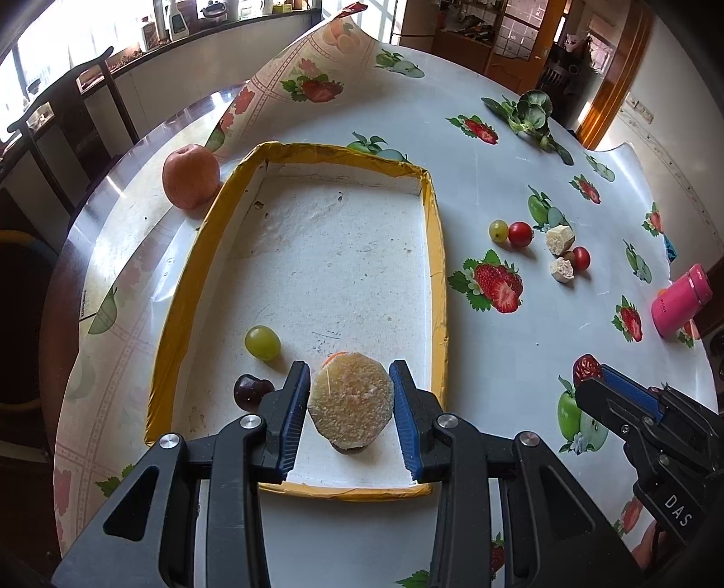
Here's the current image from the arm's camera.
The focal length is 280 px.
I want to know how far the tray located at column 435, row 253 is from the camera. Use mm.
225 mm

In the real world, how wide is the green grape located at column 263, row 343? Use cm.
2.8 cm

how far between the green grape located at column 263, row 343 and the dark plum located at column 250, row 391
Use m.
0.036 m

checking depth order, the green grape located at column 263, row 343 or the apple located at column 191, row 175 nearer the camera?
The green grape

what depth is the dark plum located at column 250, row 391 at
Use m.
0.167 m

